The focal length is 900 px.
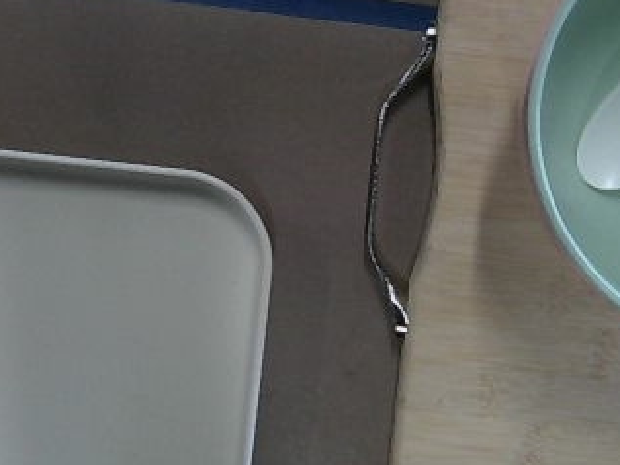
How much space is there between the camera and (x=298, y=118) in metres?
0.340

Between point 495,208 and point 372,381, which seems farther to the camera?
point 372,381

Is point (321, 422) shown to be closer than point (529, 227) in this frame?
No

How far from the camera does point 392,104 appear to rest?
338 mm

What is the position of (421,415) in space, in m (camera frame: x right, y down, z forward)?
(0.041, 0.067, 0.335)

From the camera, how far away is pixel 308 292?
0.346 meters

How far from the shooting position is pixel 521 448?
335mm

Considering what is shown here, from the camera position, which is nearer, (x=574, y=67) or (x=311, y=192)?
(x=574, y=67)

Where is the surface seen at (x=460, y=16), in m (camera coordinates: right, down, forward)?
(0.054, -0.077, 0.319)

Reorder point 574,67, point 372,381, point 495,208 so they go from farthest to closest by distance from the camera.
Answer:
point 372,381, point 495,208, point 574,67

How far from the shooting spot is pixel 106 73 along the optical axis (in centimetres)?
34.0

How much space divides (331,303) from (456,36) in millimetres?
110

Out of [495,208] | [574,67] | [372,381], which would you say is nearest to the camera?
[574,67]

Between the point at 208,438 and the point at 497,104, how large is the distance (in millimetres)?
167

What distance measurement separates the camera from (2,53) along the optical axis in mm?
340

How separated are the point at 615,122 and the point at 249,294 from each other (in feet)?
0.481

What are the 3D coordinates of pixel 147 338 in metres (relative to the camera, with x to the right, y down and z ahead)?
(-0.062, 0.041, 0.348)

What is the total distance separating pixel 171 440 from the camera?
0.352 m

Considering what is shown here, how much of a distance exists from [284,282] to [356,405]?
55 millimetres

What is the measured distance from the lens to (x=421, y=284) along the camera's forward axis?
0.330 metres

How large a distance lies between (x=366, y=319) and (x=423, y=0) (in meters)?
0.122

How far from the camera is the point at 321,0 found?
0.335 meters

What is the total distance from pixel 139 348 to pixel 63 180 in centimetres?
7.0
